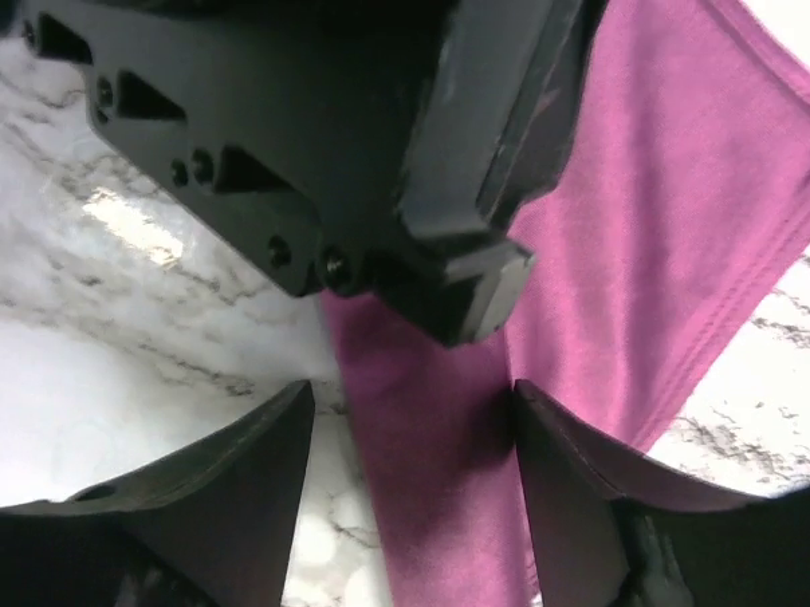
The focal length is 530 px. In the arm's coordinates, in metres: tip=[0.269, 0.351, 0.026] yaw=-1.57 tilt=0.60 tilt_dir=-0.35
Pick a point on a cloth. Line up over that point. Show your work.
Cloth: pixel (714, 161)
Going straight down, the gripper lands at: (409, 389)
Error right in the picture ≈ 0.097 m
Error up in the picture ≈ 0.063 m
Picture right, in the arm's axes = (cos(yaw), sin(yaw)) = (cos(-1.57), sin(-1.57)) = (0.001, -1.000)
Picture up, in the arm's axes = (-sin(yaw), cos(yaw)) = (1.000, 0.001)
Move = error right × picture right + error up × picture up = 0.097 × (0.001, -1.000) + 0.063 × (1.000, 0.001) = (0.063, -0.097) m
Target = tip + move = (0.269, 0.351) + (0.063, -0.097) = (0.332, 0.254) m
Length of the move = √(0.063² + (-0.097)²) = 0.116 m
Lined up to begin with (within 0.02 m)? 0.116 ≥ 0.02, so no
